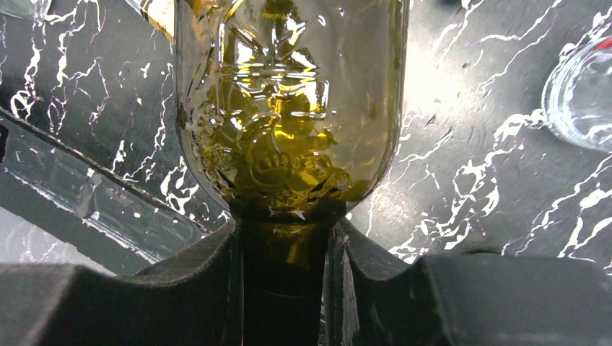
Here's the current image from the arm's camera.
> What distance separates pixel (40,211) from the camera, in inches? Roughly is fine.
16 inches
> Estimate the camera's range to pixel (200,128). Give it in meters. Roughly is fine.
0.09 meters
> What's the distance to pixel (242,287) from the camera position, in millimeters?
110 millimeters
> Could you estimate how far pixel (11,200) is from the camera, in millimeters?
407 millimeters
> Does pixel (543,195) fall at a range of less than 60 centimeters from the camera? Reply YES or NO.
YES
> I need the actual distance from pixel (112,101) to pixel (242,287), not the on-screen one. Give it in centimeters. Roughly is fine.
33 centimeters
